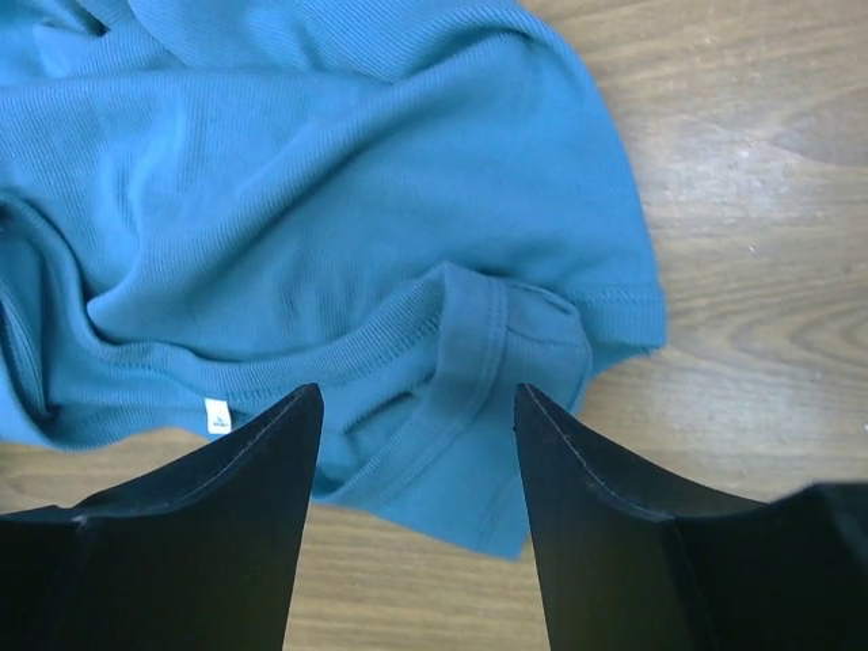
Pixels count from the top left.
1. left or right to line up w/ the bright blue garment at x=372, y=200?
Left.
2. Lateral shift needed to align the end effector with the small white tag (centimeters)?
9 centimetres left.
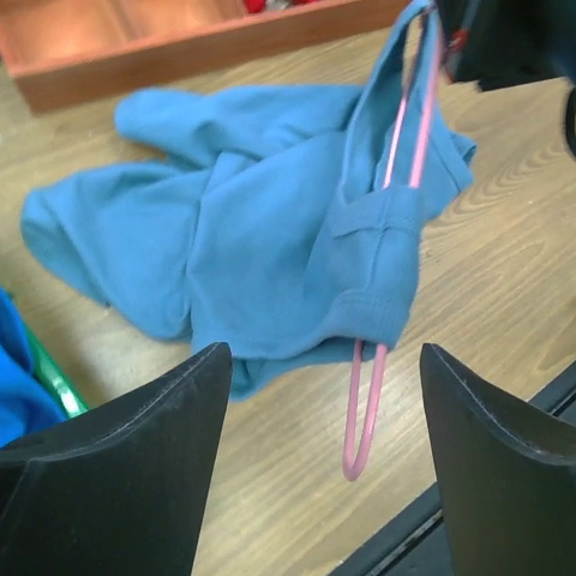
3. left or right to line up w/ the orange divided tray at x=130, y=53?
Left.
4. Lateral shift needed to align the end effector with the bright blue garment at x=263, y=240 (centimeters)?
5 centimetres left.
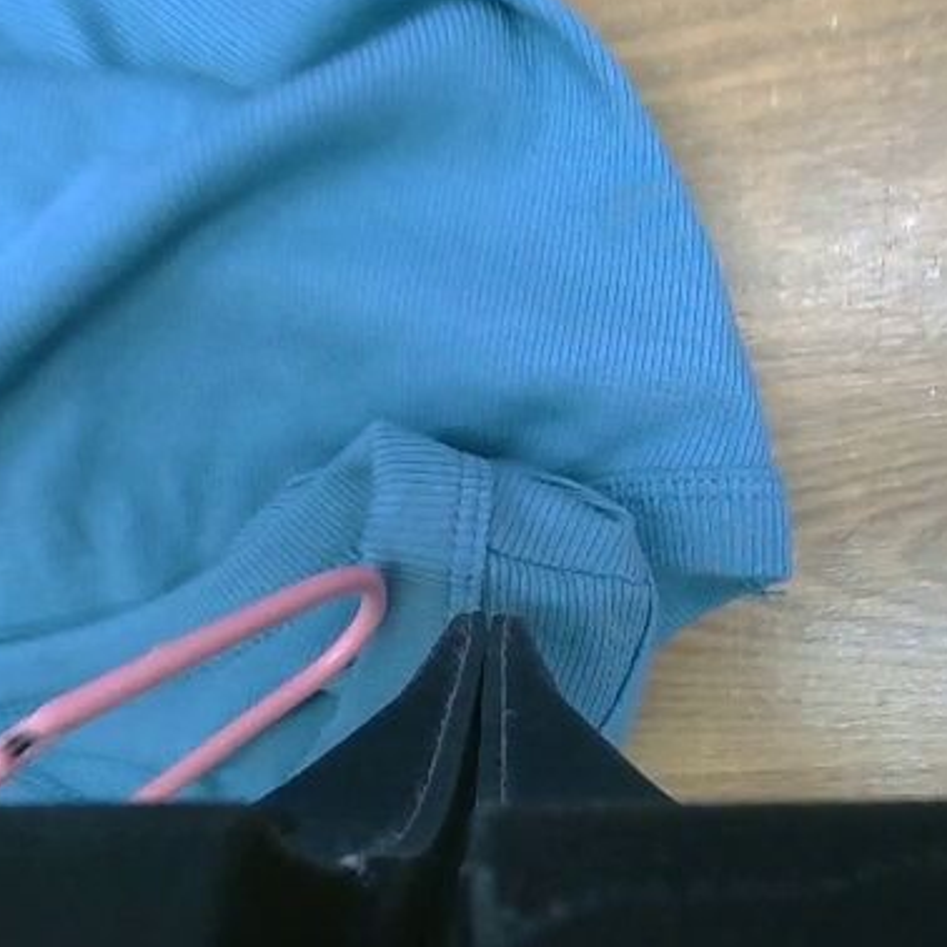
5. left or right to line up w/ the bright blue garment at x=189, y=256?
Left.
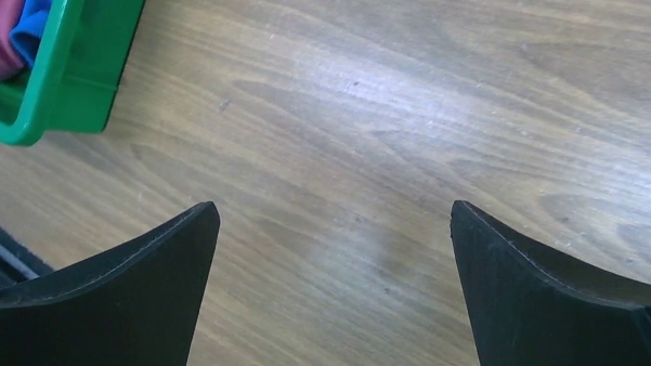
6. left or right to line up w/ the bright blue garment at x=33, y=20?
Left.
